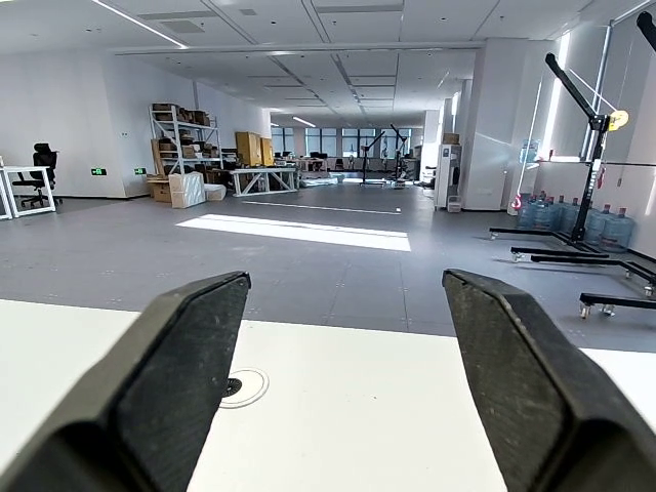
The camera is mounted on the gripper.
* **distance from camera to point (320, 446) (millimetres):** 268
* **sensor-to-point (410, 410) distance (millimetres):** 306
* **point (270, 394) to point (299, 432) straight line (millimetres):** 59
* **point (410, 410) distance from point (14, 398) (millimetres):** 400
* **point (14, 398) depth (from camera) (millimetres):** 311
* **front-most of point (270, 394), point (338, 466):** point (338, 466)
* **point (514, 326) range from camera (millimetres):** 64
